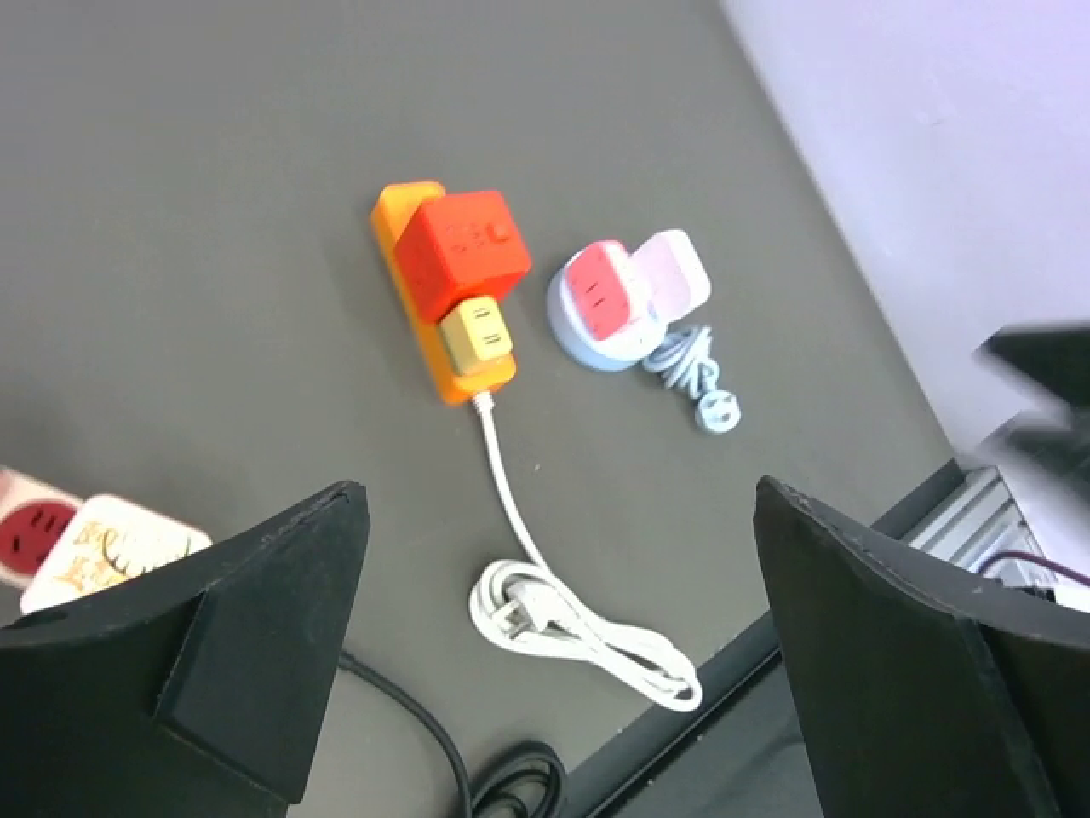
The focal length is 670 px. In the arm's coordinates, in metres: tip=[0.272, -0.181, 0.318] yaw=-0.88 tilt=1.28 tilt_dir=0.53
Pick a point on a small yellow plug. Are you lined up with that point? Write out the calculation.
Small yellow plug: pixel (474, 331)
Spot straight below the gripper: (326, 603)
Error right in the picture ≈ 0.057 m
Error up in the picture ≈ 0.160 m
Picture right, in the arm's axes = (cos(yaw), sin(yaw)) = (cos(-0.88), sin(-0.88)) = (0.637, -0.771)
Picture up, in the arm's axes = (-sin(yaw), cos(yaw)) = (0.771, 0.637)
Move = error right × picture right + error up × picture up = 0.057 × (0.637, -0.771) + 0.160 × (0.771, 0.637) = (0.160, 0.058) m
New position = tip + move = (0.272, -0.181) + (0.160, 0.058) = (0.432, -0.123) m
Distance to move = √(0.160² + 0.058²) = 0.170 m
Lined up (within 0.02 m)? 0.170 ≥ 0.02, so no
